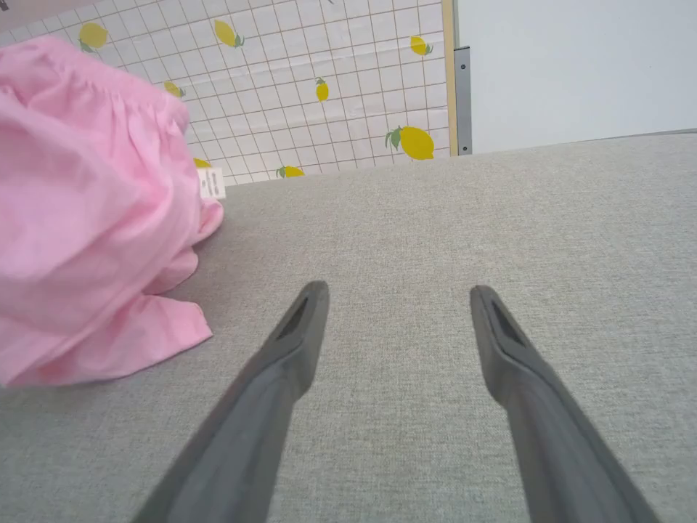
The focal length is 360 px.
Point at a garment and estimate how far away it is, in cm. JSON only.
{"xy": [70, 211], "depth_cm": 16.6}
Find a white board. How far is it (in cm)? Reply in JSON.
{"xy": [596, 67], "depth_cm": 88.9}
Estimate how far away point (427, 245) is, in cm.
26.0
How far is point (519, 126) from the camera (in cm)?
98.9
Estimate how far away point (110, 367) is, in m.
0.201
